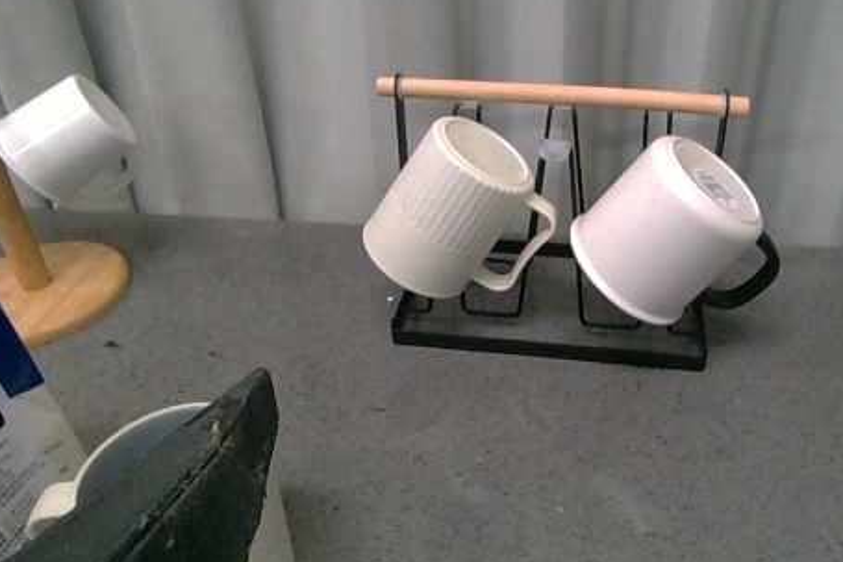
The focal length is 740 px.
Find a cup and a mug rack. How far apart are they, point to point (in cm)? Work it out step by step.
Cup: at (464, 184), depth ≈ 44.5 cm
Mug rack: at (554, 316), depth ≈ 56.3 cm
Difference across the image ≈ 11.3 cm
Depth difference = 56.3 - 44.5 = 11.8 cm
Total distance = sqrt(difference across the image^2 + depth difference^2) = sqrt(11.3^2 + 11.8^2) = 16.3 cm
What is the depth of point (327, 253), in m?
0.64
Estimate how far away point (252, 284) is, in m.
0.60
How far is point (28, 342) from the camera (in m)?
0.53
